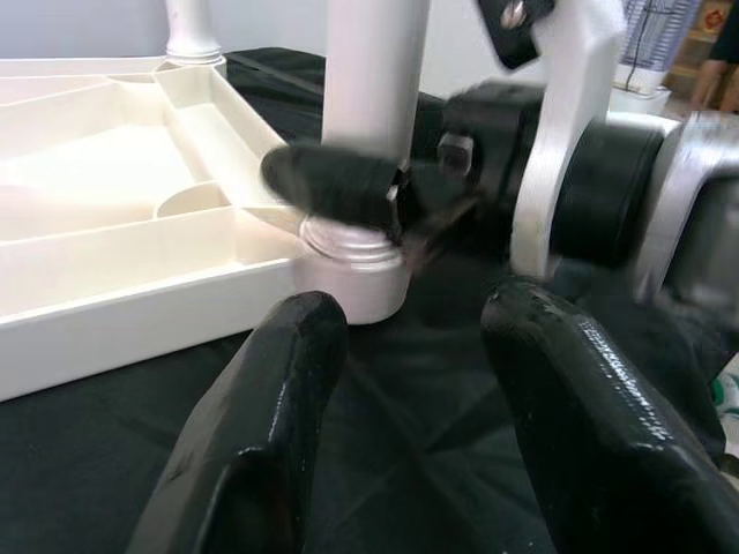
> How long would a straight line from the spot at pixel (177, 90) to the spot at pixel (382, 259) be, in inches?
Approx. 10.5 inches
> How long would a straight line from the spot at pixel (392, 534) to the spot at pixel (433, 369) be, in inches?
Approx. 2.6 inches
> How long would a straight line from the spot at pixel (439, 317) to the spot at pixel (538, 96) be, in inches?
Approx. 4.2 inches
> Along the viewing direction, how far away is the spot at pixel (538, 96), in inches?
Approx. 5.4 inches
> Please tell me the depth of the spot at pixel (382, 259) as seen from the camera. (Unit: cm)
Approx. 18.8 centimetres
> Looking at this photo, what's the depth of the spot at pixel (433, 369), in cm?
Approx. 18.8 centimetres
